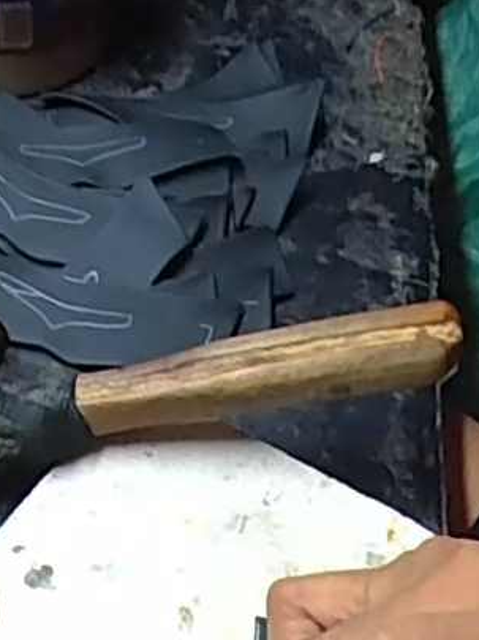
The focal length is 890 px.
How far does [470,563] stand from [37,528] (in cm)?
13.2

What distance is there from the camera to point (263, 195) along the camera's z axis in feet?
1.357

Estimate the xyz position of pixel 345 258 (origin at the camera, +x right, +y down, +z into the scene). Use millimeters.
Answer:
(45, -26, 407)

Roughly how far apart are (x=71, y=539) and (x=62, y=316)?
100 millimetres

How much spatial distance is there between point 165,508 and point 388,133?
0.842ft

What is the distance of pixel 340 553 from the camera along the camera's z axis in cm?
28.6

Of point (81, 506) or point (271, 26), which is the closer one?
point (81, 506)

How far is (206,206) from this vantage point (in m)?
0.391

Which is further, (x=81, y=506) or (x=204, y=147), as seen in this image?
(x=204, y=147)

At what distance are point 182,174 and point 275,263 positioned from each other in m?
0.056

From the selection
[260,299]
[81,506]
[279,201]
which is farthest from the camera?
[279,201]

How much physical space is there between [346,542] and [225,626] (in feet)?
0.165

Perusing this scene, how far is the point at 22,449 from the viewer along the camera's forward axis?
27.9 centimetres

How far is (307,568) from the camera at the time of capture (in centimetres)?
28.1

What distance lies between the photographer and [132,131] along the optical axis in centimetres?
40.8

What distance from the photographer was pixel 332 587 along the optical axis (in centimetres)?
25.5

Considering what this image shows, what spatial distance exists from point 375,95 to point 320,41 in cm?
5.4

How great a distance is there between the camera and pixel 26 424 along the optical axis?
27.8cm

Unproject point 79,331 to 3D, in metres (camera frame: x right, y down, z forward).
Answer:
(-0.062, 0.004, 0.343)

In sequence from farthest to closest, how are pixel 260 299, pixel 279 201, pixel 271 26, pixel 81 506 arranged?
pixel 271 26 → pixel 279 201 → pixel 260 299 → pixel 81 506

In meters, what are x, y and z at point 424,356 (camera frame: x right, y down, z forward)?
(0.056, 0.012, 0.286)

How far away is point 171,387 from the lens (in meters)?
0.286
